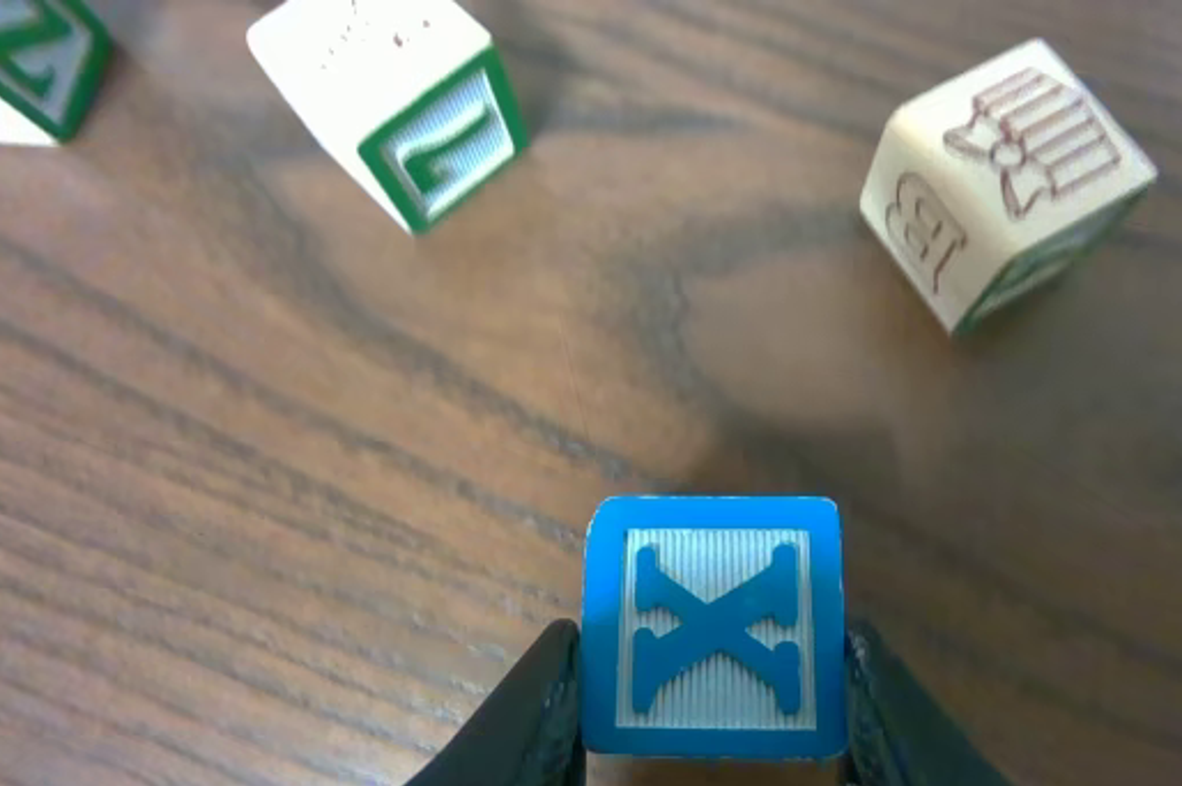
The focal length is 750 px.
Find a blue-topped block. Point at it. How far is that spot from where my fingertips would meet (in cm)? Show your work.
Where the fingertips would meet: at (697, 684), depth ~ 9.5 cm
Blue-topped block: at (714, 571), depth ~ 8.8 cm
Ahead = object depth - fingertip depth = 8.8 - 9.5 = -0.7 cm
Right of the fingertips ~ 0.2 cm
Down from the fingertips ~ -1.6 cm
Straight-line distance = sqrt(ahead**2 + right**2 + down**2) = sqrt((-0.7)**2 + 0.2**2 + (-1.6)**2) = 1.8 cm
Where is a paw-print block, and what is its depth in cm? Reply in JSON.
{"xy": [1010, 171], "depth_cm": 11.1}
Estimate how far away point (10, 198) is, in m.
0.146
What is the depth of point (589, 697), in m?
0.084
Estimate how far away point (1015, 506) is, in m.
0.127
